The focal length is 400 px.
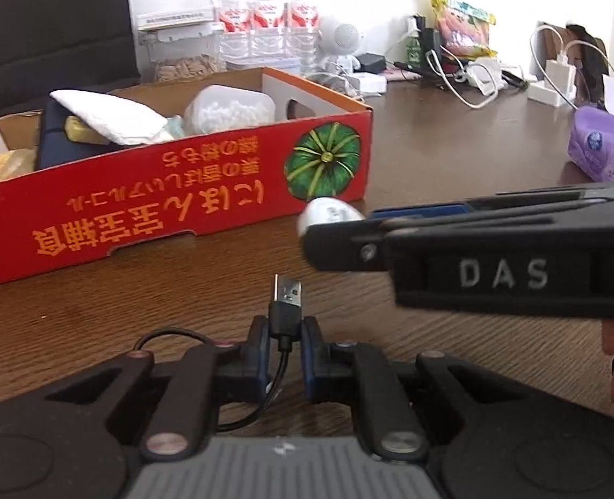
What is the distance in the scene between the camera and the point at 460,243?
8.8cm

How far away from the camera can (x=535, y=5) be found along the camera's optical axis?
86.1cm

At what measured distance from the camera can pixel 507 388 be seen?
0.254ft

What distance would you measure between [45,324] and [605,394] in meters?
0.30

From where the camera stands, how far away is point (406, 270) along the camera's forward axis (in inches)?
3.93

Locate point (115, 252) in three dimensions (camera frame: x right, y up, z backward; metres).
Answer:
(-0.128, -0.003, -0.247)

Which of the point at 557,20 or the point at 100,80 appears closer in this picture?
the point at 100,80

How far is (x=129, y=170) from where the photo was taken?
8.44 inches

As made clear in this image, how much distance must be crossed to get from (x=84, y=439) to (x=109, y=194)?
0.630 ft

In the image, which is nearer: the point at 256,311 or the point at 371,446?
the point at 371,446

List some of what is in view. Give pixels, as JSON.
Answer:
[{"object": "black USB cable", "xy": [287, 299]}]

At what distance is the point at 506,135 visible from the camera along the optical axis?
0.47 meters

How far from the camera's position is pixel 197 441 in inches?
2.38

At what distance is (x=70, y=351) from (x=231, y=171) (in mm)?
144

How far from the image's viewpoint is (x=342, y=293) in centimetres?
21.9

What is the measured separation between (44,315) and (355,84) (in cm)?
55.6

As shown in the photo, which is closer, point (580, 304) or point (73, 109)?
point (580, 304)

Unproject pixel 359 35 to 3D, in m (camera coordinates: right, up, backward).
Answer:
(0.099, 0.387, -0.653)
